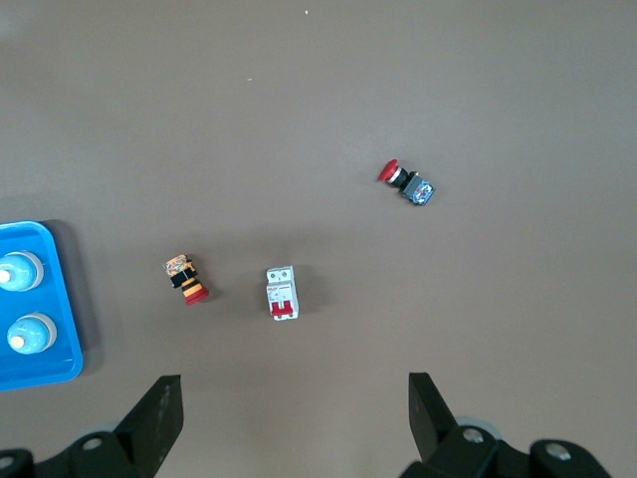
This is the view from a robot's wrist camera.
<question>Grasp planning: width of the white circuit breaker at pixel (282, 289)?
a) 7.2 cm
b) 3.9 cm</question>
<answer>b) 3.9 cm</answer>
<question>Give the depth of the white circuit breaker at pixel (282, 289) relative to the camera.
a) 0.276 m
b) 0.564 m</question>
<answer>b) 0.564 m</answer>
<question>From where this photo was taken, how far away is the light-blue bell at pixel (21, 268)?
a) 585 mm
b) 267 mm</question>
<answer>a) 585 mm</answer>
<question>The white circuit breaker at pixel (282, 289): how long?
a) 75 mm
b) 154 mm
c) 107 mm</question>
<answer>a) 75 mm</answer>
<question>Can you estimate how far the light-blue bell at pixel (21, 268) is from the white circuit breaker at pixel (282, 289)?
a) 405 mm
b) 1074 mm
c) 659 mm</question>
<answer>a) 405 mm</answer>
